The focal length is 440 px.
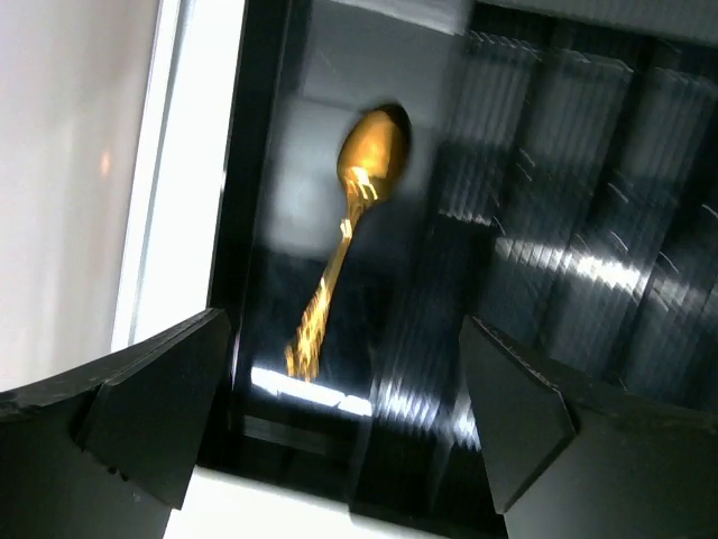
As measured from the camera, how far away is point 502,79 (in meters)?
0.215

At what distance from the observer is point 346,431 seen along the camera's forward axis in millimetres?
266

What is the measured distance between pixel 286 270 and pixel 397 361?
8.2cm

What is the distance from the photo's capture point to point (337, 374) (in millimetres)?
259

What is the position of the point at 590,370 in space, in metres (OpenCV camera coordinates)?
(0.127, 0.053, 0.240)

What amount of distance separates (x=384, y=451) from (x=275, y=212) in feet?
0.509

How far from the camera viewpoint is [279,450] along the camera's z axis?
260 millimetres

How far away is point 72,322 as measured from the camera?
258mm

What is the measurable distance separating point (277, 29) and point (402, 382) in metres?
0.198

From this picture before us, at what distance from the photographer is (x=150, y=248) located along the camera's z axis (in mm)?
262

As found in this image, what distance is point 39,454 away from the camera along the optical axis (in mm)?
65

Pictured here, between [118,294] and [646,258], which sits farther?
[118,294]

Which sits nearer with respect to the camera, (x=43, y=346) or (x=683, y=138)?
(x=683, y=138)

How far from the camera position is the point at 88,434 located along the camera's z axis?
76 mm

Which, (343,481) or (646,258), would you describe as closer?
(646,258)

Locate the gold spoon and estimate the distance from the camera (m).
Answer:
(348,225), 0.239 m

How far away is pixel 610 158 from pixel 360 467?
0.216 metres

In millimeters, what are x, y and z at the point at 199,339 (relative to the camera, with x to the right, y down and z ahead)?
(-46, 19, 127)
